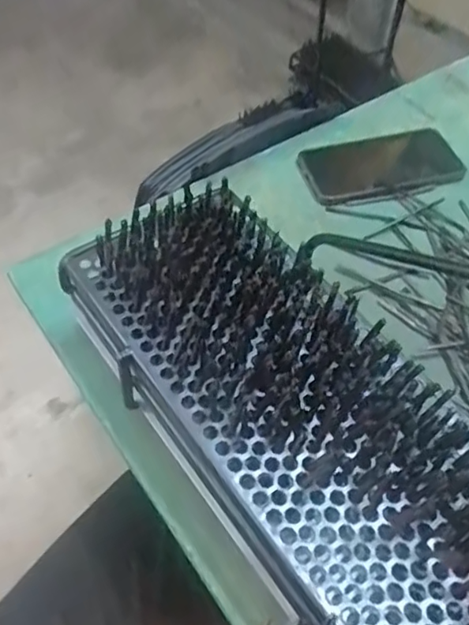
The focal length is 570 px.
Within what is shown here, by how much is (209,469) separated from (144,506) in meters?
0.23

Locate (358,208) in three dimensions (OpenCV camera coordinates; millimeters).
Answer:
(124, -103, 567)

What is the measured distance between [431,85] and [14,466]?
89.4 centimetres

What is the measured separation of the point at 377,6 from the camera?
152.7 cm

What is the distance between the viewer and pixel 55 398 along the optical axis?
1089mm

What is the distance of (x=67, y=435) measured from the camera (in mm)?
1054

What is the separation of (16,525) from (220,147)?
2.442 ft

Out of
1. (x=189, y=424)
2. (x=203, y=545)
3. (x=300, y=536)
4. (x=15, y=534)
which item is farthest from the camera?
(x=15, y=534)

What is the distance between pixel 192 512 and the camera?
37.5 centimetres

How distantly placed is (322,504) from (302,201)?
13.34 inches

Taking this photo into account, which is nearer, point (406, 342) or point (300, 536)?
point (300, 536)

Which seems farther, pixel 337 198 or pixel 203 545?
pixel 337 198

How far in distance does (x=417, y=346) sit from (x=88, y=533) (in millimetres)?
333

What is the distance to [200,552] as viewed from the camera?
1.198 feet

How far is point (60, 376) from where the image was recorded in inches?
43.90

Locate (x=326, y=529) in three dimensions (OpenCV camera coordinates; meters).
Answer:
(0.049, 0.115, 0.298)

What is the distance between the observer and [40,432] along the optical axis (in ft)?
3.51

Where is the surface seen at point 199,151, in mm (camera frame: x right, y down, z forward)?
(-37, -168, 593)

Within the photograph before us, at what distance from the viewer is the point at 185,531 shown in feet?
1.22

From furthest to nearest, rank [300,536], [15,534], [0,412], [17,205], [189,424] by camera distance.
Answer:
[17,205]
[0,412]
[15,534]
[189,424]
[300,536]

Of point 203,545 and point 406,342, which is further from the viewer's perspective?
point 406,342

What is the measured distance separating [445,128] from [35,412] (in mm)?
859

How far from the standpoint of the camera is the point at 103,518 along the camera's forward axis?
1.686 feet
